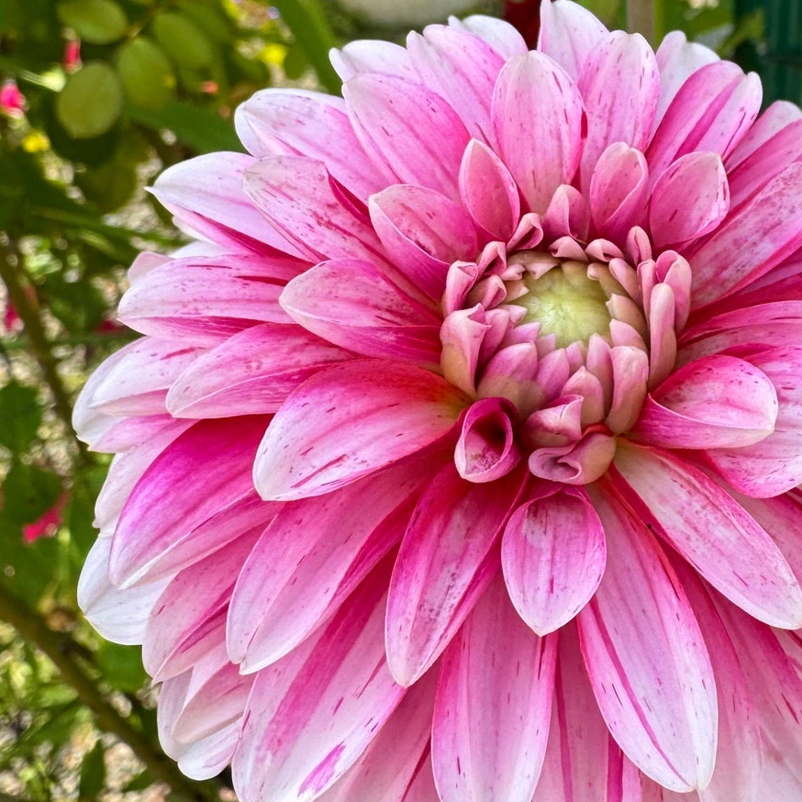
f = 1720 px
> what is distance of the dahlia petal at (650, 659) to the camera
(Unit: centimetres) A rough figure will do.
Looks like 26 cm.
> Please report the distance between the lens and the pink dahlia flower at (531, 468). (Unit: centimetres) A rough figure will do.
Roughly 27 cm from the viewpoint.
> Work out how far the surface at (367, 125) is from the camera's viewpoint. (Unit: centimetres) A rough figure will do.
Depth: 27 cm.
